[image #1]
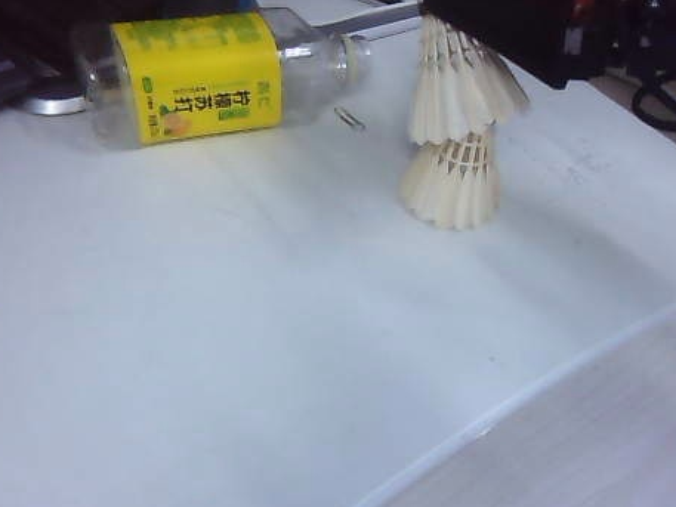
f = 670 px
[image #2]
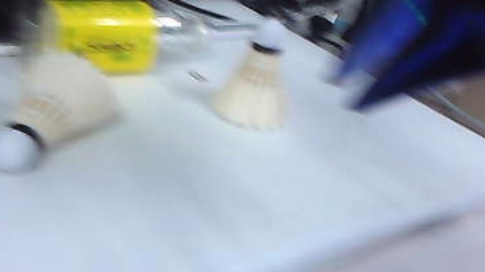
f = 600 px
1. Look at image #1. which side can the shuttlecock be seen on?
right
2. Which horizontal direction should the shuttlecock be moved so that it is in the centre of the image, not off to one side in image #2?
right
